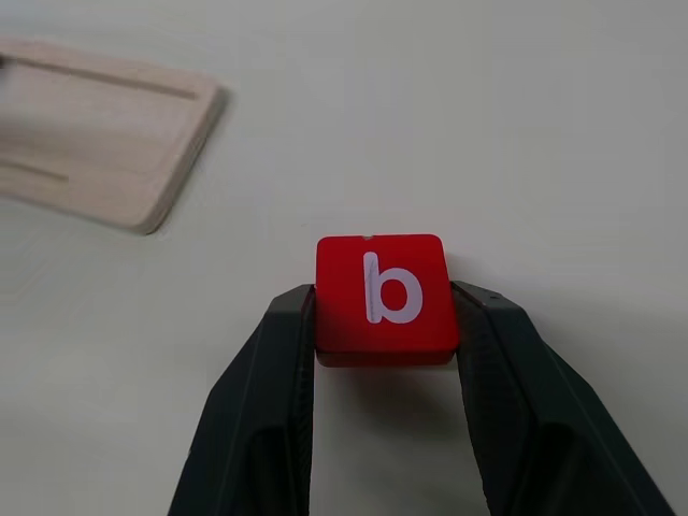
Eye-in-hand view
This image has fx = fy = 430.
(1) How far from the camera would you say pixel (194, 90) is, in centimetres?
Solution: 15.4 centimetres from the camera.
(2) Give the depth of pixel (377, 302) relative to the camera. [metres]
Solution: I'd say 0.094 metres.
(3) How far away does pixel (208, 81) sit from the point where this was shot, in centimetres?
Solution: Approximately 15.6 centimetres.
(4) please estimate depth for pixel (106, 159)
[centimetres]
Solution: About 14.7 centimetres from the camera.
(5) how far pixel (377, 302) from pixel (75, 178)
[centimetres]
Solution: Around 11.8 centimetres, point to point.
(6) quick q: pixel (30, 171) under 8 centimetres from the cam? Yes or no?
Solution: no
